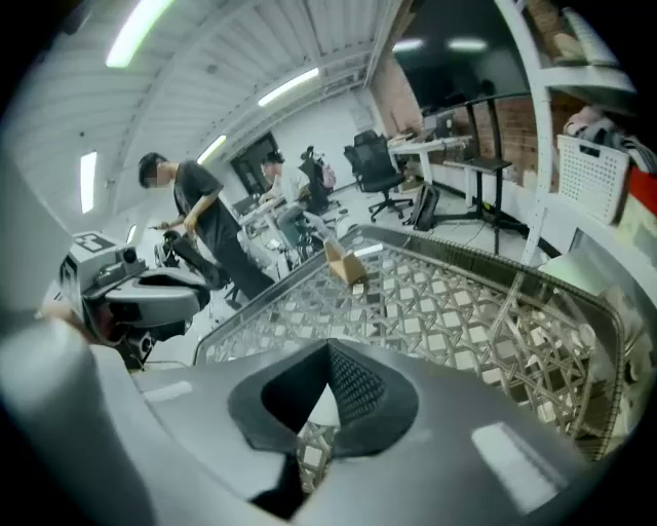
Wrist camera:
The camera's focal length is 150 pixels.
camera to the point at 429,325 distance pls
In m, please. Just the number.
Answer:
0.18
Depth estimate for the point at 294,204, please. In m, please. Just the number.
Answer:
1.87
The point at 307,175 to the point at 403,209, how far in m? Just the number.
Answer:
1.35
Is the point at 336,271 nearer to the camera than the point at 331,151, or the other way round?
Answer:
point at 336,271
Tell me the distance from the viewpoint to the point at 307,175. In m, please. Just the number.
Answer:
1.84
